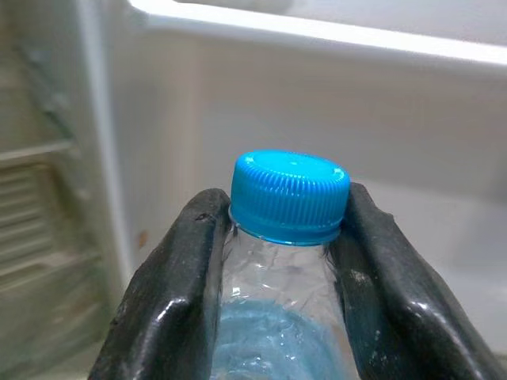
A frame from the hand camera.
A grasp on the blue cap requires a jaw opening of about 2.9 cm.
